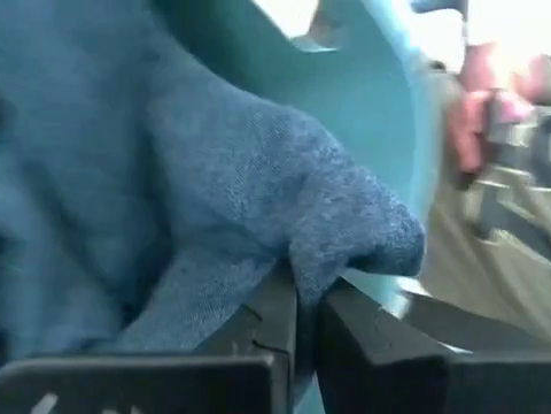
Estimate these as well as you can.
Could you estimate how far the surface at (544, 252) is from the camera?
51.2 centimeters
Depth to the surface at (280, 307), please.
7.4 centimeters
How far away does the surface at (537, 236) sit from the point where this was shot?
51.3 centimeters
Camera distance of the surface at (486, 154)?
53.5 centimeters
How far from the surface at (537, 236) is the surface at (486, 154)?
13.1 centimeters
